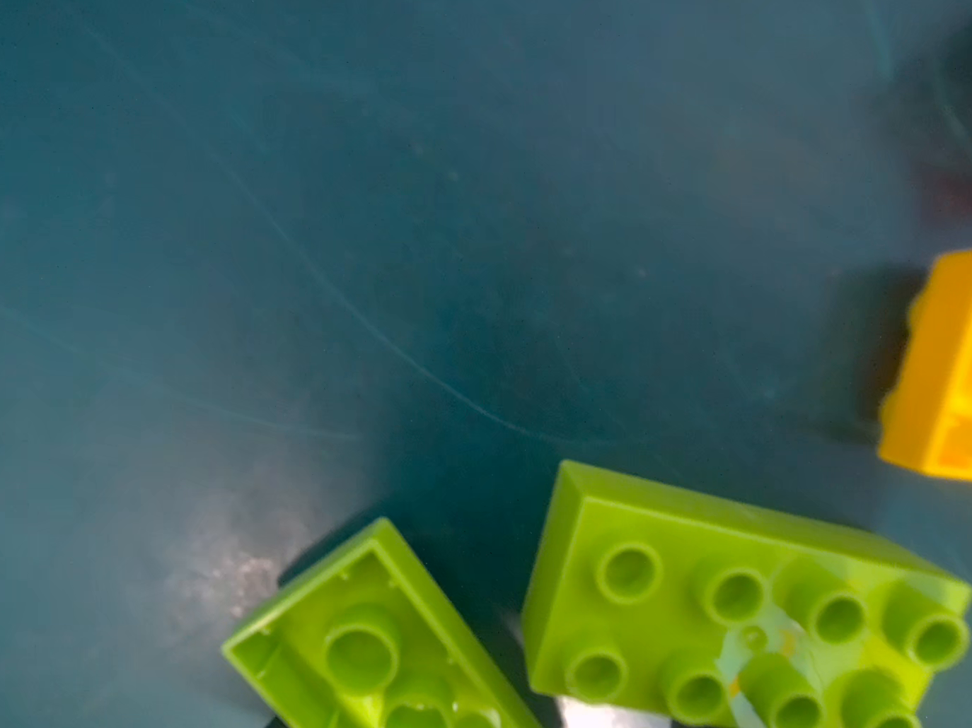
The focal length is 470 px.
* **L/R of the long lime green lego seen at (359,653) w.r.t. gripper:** left
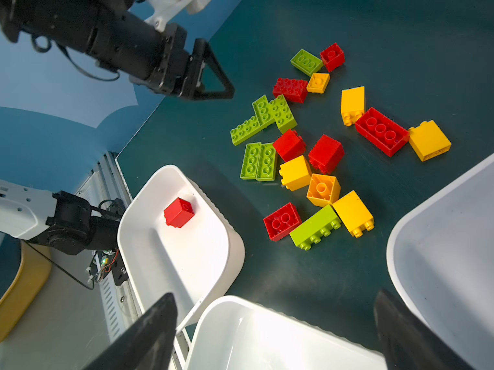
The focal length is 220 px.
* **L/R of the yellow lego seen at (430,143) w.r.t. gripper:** right
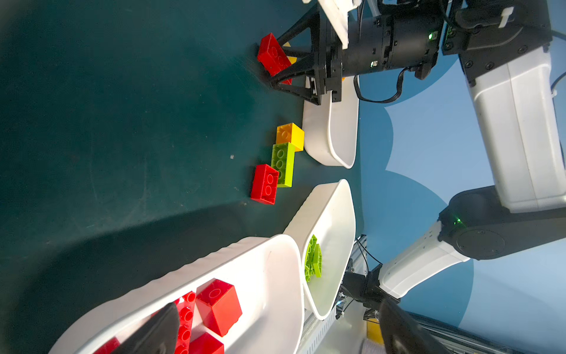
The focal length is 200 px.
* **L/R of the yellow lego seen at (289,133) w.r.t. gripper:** right
